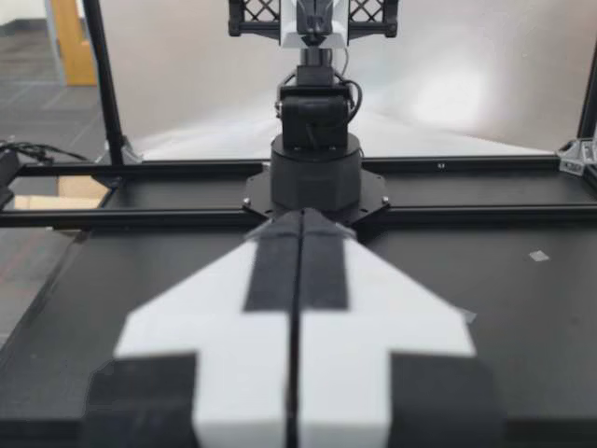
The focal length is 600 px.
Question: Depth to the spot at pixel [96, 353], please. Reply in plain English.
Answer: Relative to the camera, the spot at pixel [96, 353] sits at a depth of 62.3 centimeters.

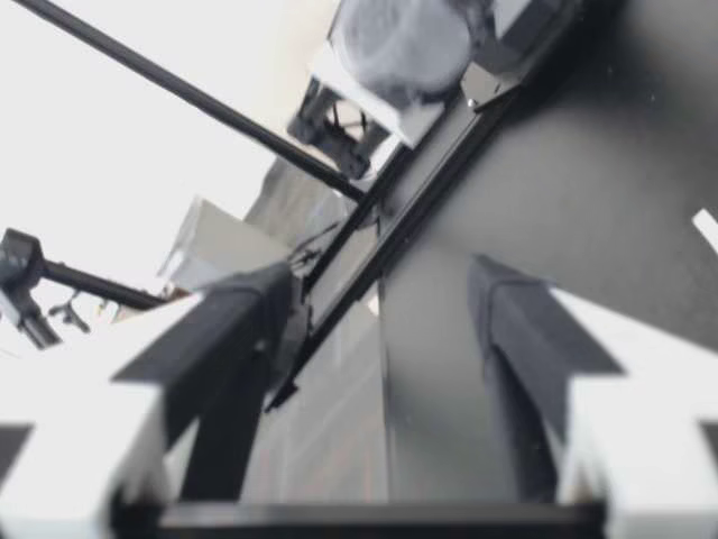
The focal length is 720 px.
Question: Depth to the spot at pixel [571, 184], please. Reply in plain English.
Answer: Relative to the camera, the spot at pixel [571, 184] sits at a depth of 57.8 centimeters.

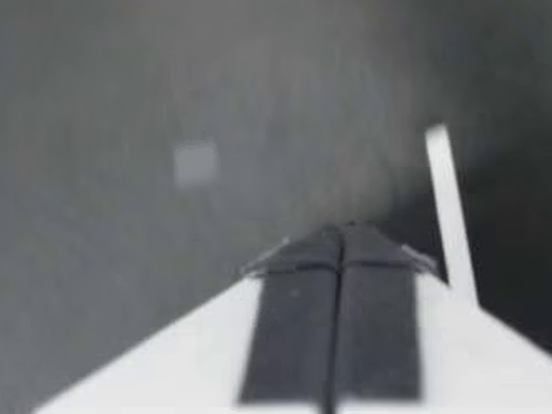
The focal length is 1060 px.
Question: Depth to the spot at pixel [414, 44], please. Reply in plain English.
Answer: Relative to the camera, the spot at pixel [414, 44] sits at a depth of 51.0 centimeters.

